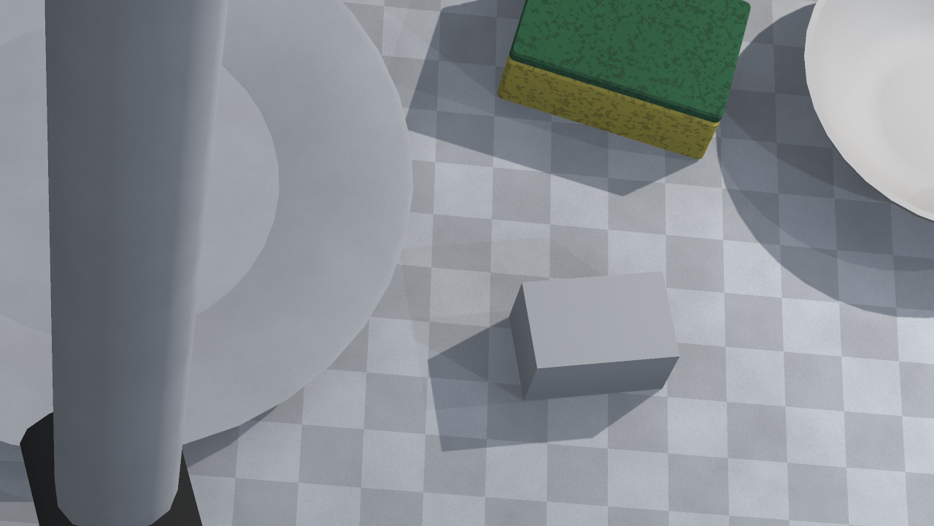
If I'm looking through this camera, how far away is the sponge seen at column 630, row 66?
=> 1.036 metres
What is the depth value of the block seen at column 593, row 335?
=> 0.986 metres
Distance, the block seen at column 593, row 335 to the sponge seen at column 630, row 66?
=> 0.122 metres
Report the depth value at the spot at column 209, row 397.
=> 0.971 metres
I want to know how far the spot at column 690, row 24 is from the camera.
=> 1.049 metres
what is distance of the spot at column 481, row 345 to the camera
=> 1.014 metres
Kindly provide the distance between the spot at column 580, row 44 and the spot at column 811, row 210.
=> 0.124 metres
